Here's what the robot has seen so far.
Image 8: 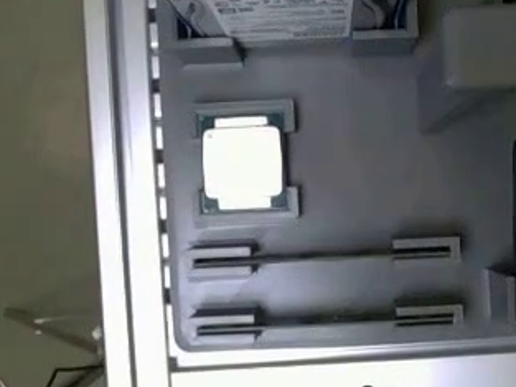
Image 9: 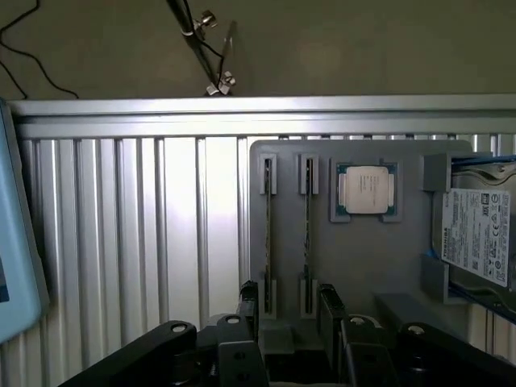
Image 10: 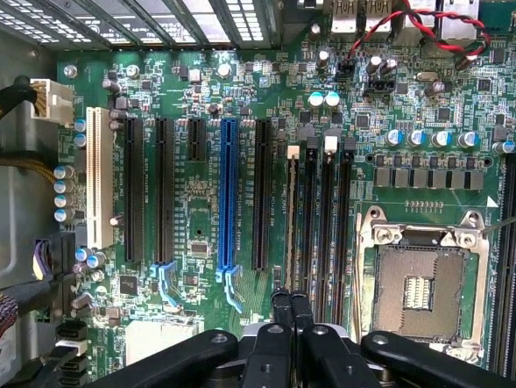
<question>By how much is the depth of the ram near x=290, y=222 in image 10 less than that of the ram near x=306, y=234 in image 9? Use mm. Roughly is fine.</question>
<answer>82 millimetres</answer>
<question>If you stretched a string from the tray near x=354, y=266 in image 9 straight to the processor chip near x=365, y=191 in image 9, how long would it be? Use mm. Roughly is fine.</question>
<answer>72 millimetres</answer>
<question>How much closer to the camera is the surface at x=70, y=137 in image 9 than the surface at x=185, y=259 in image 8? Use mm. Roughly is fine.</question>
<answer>52 millimetres</answer>
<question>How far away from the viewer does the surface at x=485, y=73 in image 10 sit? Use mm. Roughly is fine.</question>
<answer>195 millimetres</answer>
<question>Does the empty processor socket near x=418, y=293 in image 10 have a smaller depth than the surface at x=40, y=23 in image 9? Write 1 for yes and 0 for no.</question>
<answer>1</answer>
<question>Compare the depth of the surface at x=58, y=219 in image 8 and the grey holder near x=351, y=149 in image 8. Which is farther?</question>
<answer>the surface at x=58, y=219 in image 8</answer>
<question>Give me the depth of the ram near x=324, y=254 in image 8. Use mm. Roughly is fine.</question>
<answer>355 millimetres</answer>
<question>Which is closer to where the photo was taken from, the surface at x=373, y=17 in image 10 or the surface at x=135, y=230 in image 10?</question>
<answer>the surface at x=373, y=17 in image 10</answer>
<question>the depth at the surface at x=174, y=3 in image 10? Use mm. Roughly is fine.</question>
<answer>156 millimetres</answer>
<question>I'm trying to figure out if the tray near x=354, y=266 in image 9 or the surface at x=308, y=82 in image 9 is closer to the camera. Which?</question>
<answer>the tray near x=354, y=266 in image 9</answer>
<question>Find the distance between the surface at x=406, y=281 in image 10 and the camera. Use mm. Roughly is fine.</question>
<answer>205 millimetres</answer>
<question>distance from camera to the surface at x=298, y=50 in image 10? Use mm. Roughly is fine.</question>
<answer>206 millimetres</answer>
